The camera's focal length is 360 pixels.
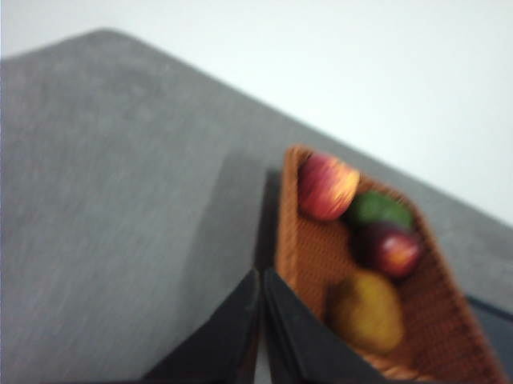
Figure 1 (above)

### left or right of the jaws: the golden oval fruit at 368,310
right

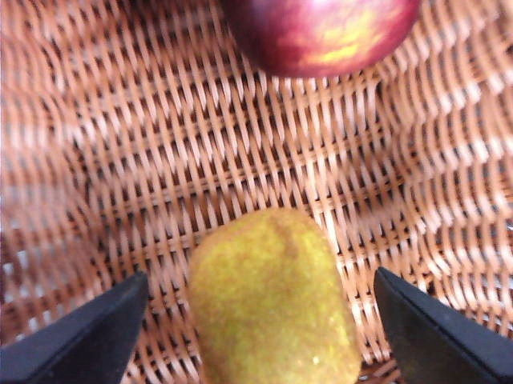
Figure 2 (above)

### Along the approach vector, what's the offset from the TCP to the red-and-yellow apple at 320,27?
0.4 inches

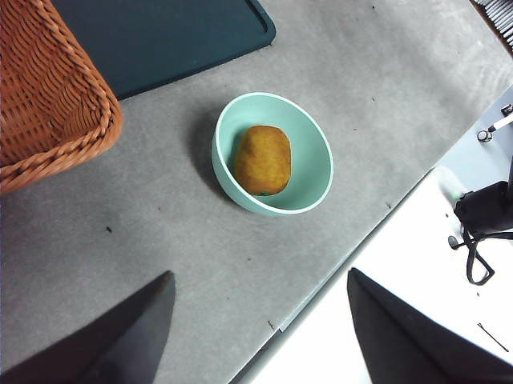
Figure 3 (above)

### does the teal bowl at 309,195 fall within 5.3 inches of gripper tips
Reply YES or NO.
NO

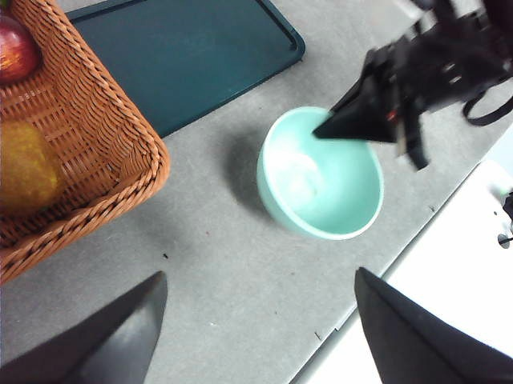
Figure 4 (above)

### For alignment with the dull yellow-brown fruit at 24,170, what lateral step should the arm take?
left: 6.8 inches

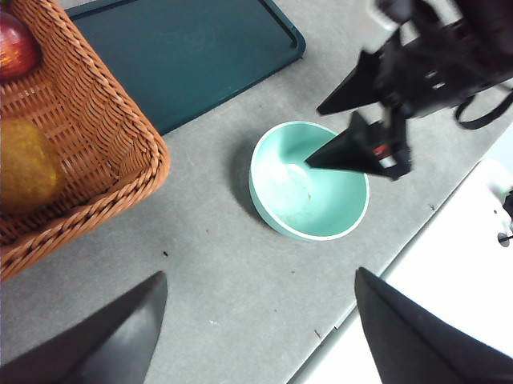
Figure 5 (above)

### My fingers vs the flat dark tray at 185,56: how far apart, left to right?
left: 3.4 inches

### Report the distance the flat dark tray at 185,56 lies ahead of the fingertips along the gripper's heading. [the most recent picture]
12.8 inches

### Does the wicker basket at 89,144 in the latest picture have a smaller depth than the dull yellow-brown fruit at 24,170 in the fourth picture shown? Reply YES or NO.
NO

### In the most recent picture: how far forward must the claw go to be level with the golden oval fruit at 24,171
5.7 inches

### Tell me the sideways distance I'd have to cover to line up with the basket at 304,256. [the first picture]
right: 1.7 inches

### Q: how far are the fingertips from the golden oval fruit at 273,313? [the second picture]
0.7 inches

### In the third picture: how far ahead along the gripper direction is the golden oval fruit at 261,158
8.4 inches

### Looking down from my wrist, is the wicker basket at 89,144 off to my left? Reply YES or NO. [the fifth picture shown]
YES

